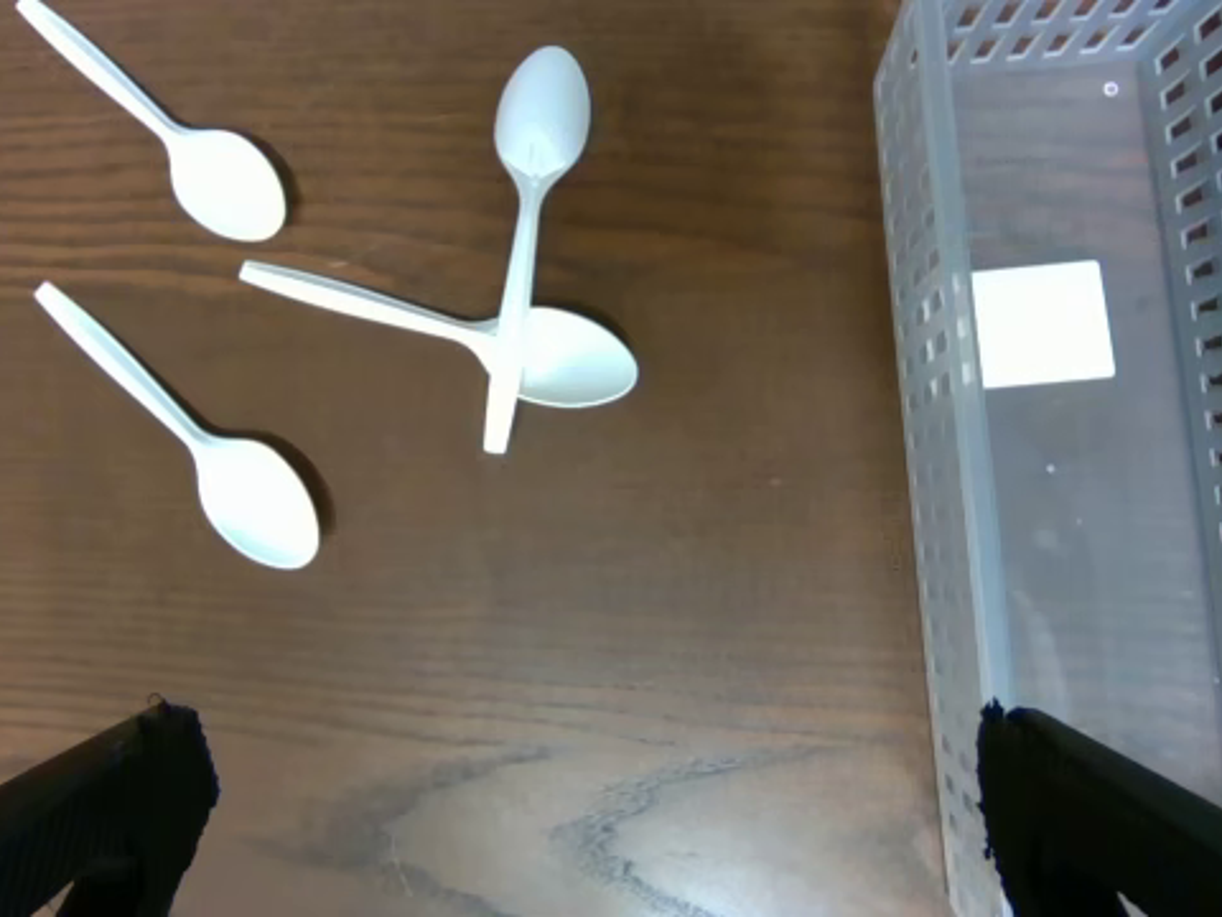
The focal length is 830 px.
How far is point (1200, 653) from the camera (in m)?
0.300
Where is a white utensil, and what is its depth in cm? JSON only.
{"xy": [253, 492], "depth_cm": 31.9}
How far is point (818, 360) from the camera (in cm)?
31.8
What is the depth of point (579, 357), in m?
0.314
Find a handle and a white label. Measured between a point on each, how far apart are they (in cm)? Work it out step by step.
Handle: pixel (100, 345), depth ~ 33.6 cm
White label: pixel (1039, 304), depth ~ 31.3 cm
Gap across the image ~ 37.1 cm
Depth gap = 33.6 - 31.3 = 2.3 cm
Total distance = sqrt(gap across the image**2 + depth gap**2) = sqrt(37.1**2 + 2.3**2) = 37.2 cm
